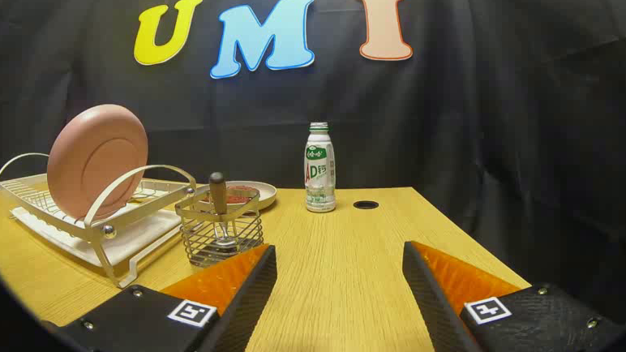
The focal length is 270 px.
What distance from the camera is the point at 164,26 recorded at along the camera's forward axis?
0.726 m

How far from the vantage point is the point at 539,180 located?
0.453m

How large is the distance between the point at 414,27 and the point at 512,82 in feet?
1.136

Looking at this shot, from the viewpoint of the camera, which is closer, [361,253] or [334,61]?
[361,253]

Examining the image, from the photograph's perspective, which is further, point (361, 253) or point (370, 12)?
point (370, 12)

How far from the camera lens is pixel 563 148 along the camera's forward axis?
1.221 feet

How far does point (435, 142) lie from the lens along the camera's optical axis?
0.698 m

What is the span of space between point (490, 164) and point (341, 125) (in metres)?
0.458

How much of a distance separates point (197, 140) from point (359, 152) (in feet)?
1.621

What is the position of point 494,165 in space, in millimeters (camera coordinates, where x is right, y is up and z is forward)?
(513, 20, 632)

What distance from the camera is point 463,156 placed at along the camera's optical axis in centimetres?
70.0

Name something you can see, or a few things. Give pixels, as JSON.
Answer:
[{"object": "dish rack", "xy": [94, 221]}, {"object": "basket", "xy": [218, 233]}, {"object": "shallow dish", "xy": [252, 195]}]

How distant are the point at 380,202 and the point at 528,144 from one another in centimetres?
40.6

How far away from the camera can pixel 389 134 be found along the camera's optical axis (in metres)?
0.697

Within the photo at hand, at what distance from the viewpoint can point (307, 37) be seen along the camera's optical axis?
0.661 m

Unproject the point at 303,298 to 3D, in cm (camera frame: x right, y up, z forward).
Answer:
(-1.2, -13.8, 23.3)

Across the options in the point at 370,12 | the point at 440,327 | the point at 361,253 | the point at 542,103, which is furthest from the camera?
the point at 370,12

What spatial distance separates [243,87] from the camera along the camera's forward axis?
0.721 meters
